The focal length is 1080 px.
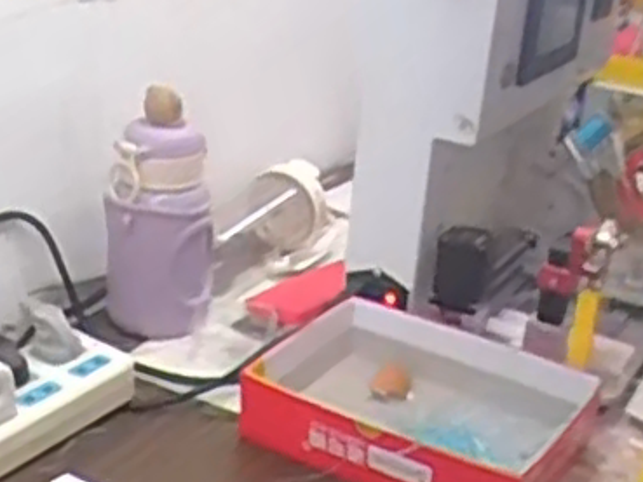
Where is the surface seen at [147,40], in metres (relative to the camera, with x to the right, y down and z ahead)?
(-0.136, -0.155, 0.849)

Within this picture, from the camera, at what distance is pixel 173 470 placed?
0.744 metres

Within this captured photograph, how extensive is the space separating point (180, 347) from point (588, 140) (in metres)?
0.393

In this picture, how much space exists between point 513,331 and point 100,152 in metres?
0.365

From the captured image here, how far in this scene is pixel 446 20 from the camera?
0.812 meters

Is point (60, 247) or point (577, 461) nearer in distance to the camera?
point (577, 461)

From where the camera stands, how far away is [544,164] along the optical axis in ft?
3.409

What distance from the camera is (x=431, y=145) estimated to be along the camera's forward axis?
33.41 inches

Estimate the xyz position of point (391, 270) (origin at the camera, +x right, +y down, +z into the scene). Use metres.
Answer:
(0.058, 0.025, 0.909)

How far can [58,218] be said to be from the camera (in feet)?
2.918

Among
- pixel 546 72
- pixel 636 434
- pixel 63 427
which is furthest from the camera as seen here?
pixel 546 72

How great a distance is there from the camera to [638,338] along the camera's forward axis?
974 mm

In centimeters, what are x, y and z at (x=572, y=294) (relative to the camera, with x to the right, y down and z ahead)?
(19.4, 4.2, 85.0)

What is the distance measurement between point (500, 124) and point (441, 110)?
235mm

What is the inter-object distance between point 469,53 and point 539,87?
22.1 centimetres

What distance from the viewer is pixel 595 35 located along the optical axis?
3.254ft

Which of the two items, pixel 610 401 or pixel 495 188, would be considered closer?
pixel 610 401

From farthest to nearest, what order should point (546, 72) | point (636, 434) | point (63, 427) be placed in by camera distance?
point (546, 72)
point (636, 434)
point (63, 427)

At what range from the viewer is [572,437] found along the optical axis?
802 millimetres

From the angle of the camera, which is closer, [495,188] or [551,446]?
[551,446]

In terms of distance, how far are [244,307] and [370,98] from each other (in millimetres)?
213

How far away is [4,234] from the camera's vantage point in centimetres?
83.7

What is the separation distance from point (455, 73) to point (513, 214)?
0.284 m
